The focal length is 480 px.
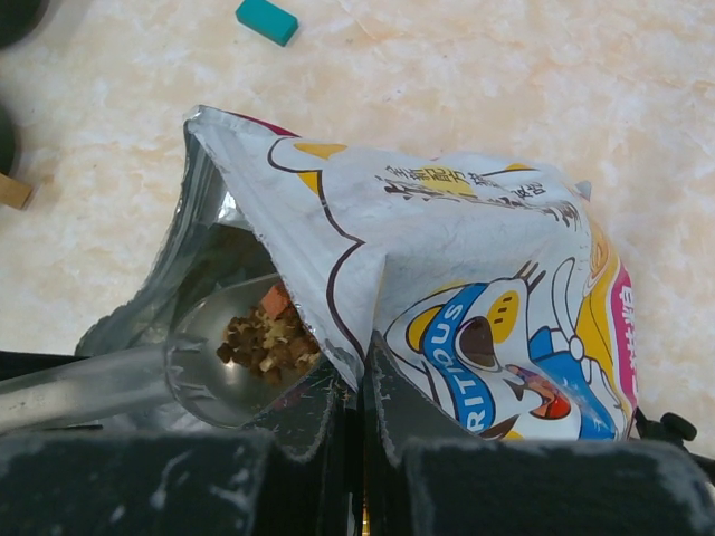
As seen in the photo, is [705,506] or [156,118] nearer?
[705,506]

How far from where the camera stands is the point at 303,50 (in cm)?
43.6

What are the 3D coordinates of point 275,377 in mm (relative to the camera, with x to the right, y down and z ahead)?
(-36, 49, 215)

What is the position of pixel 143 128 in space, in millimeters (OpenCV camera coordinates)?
(-185, -120, 422)

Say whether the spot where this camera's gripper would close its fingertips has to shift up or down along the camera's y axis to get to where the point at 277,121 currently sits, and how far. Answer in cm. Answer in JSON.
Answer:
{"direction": "up", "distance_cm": 14.9}

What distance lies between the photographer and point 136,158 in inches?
16.43

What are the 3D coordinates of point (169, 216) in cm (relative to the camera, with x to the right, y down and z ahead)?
(-15.7, -4.3, 40.9)

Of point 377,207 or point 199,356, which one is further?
point 199,356

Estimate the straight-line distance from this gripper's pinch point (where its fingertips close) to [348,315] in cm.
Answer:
3.1

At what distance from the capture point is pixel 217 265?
0.695 feet

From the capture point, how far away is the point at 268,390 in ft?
0.704

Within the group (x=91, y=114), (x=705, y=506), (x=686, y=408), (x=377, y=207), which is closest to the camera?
(x=705, y=506)

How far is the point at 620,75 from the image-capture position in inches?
17.11

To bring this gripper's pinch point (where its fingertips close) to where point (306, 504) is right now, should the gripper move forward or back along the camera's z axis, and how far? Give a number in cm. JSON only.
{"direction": "back", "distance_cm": 9.9}

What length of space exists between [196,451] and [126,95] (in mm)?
468

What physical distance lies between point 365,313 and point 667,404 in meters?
0.376

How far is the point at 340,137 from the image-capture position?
0.422m

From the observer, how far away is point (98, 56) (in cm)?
43.4

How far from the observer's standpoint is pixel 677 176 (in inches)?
16.45

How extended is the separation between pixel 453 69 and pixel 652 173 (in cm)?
20.0

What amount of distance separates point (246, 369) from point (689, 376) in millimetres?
371

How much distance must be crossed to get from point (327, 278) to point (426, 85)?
0.356 meters

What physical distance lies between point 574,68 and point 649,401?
0.299 metres

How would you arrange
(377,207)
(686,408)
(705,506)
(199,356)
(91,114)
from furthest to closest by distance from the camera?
1. (91,114)
2. (686,408)
3. (199,356)
4. (377,207)
5. (705,506)

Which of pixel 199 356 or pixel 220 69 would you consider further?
pixel 220 69

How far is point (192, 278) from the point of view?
8.37 inches

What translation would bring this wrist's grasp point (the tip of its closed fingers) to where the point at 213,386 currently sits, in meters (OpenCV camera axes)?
(-0.061, 0.029, 0.055)
